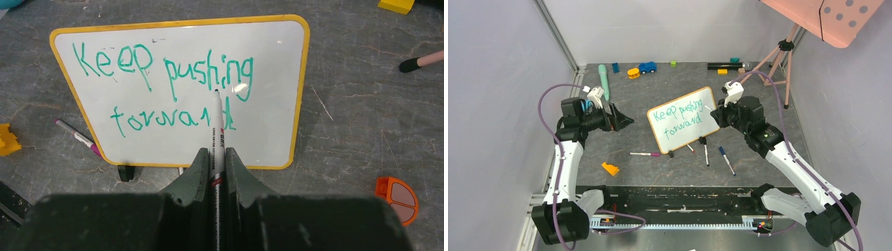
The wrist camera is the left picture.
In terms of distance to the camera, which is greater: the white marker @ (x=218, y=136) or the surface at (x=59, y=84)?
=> the surface at (x=59, y=84)
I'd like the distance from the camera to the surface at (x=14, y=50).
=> 497 mm
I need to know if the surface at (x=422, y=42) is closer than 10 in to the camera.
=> no
